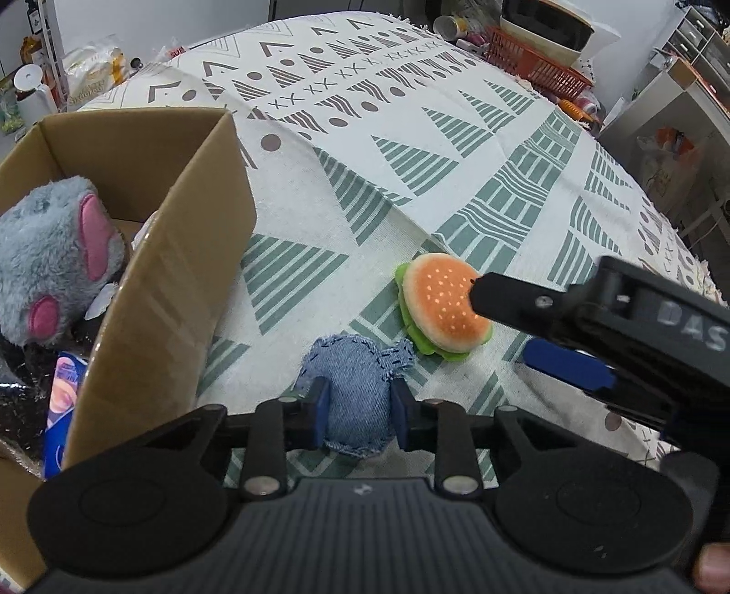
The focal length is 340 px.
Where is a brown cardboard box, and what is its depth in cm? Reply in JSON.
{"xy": [176, 161], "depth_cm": 14.0}
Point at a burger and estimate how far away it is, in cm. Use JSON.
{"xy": [442, 322], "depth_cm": 16.3}
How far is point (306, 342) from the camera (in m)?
0.177
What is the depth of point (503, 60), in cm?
40.5
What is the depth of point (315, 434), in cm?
9.6
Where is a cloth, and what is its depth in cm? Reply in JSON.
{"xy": [358, 370], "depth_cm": 14.6}
